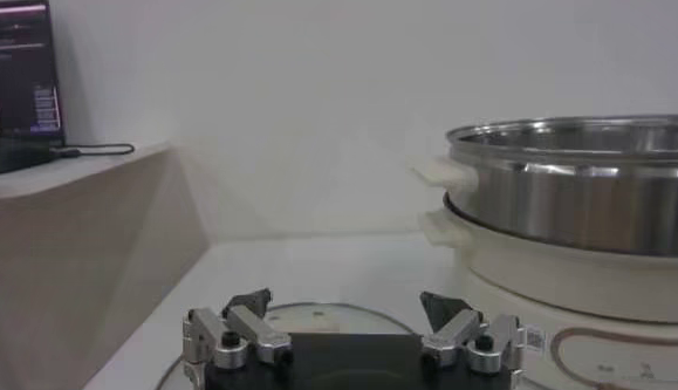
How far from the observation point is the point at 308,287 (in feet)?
1.862

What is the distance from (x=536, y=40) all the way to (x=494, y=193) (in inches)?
17.70

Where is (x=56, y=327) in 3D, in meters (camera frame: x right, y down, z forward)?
(-0.649, 0.304, 0.858)

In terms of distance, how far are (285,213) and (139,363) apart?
377 mm

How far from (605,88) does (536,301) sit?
50.4 centimetres

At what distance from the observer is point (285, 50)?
2.258 feet

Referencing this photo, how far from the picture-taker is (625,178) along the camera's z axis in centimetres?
27.2

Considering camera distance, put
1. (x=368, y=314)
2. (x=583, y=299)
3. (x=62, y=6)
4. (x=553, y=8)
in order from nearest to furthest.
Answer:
(x=583, y=299) < (x=368, y=314) < (x=553, y=8) < (x=62, y=6)

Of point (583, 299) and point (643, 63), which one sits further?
point (643, 63)

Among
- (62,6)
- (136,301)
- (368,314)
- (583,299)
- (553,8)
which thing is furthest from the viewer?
(136,301)

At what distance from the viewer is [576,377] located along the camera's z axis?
0.322 metres

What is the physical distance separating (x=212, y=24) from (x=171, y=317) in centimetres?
50.3

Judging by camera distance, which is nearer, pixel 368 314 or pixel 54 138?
pixel 368 314

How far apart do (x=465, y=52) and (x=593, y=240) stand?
1.538 feet

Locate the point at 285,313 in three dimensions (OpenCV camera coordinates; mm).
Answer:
(-70, 152, 492)

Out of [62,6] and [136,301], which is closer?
[62,6]

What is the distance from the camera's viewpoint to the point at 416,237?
2.312 feet

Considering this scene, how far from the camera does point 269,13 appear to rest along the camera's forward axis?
677 millimetres

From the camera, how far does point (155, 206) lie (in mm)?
771

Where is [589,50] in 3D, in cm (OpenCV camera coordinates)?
(41.6, -23.9, 64.6)

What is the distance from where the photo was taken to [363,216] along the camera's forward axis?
2.437 feet

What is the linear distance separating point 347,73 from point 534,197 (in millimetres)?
460

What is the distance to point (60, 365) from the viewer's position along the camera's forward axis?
87.2 cm
